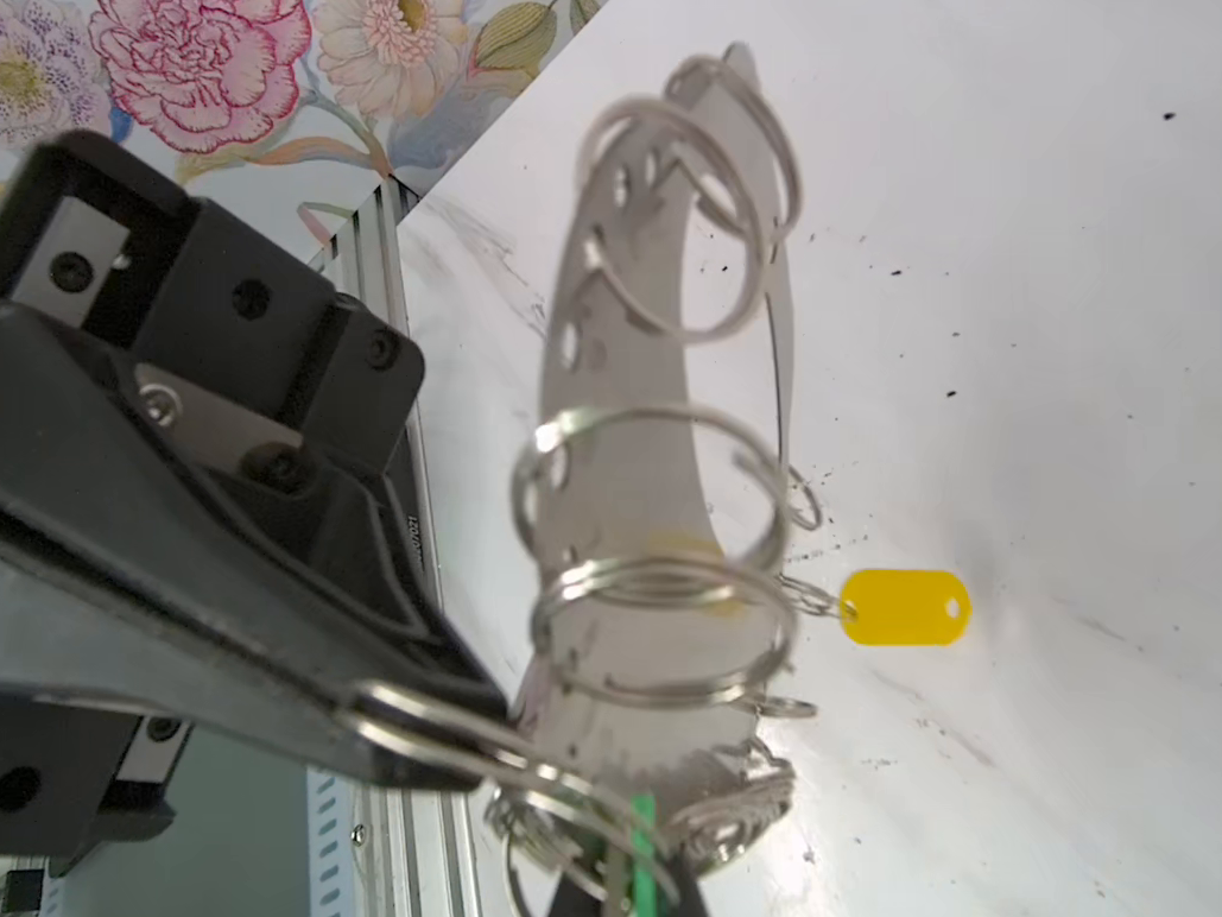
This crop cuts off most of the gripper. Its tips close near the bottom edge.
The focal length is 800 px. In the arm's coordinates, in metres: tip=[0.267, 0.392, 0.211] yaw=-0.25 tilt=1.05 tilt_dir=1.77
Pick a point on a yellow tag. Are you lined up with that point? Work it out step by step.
Yellow tag: at (899, 607)
Where the gripper would land if it went straight down: (1012, 865)
Offset right in the picture ≈ -0.021 m
Offset up in the picture ≈ 0.077 m
Picture right, in the arm's axes = (cos(yaw), sin(yaw)) = (cos(-0.25), sin(-0.25)) = (0.969, -0.247)
Picture up, in the arm's axes = (-sin(yaw), cos(yaw)) = (0.247, 0.969)
Move = offset right × picture right + offset up × picture up = -0.021 × (0.969, -0.247) + 0.077 × (0.247, 0.969) = (-0.001, 0.080) m
New position = tip + move = (0.267, 0.392) + (-0.001, 0.080) = (0.266, 0.472) m
Length of the move = √((-0.001)² + 0.080²) = 0.080 m
Lined up (within 0.02 m)? 0.080 ≥ 0.02, so no
